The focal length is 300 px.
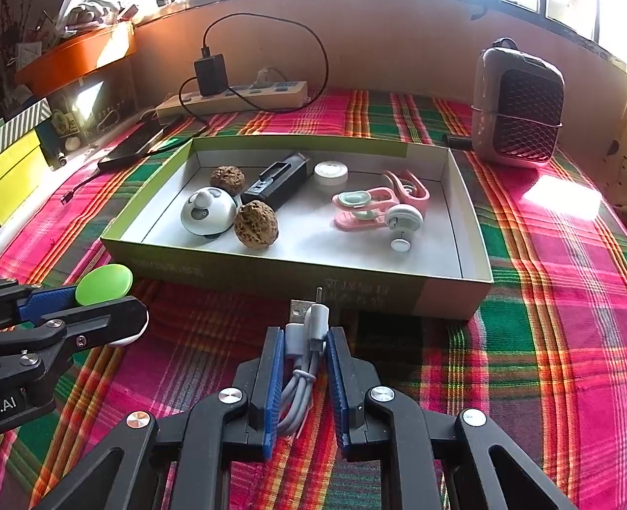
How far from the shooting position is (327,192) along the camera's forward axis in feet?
0.802

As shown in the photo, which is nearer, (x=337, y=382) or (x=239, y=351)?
(x=337, y=382)

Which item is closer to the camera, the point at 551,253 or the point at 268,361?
the point at 268,361

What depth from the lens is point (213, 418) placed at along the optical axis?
66mm

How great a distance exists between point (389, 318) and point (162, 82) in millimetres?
645

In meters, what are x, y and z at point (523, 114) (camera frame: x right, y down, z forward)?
(0.217, -0.145, 0.231)

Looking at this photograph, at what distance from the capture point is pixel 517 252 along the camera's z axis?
7.69 inches

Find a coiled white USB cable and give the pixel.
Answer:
[304,363]

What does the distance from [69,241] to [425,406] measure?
1.067 ft

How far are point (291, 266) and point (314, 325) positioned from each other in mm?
40

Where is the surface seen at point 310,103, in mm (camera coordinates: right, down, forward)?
(-3, -228, 418)

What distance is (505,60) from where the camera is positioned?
207mm

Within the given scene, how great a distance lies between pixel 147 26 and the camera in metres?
0.421

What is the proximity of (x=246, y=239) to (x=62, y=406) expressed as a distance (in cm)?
16.8

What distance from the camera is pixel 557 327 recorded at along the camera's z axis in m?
0.147

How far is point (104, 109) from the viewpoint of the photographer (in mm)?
443

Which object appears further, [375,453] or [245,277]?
[245,277]

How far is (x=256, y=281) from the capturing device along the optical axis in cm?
16.5
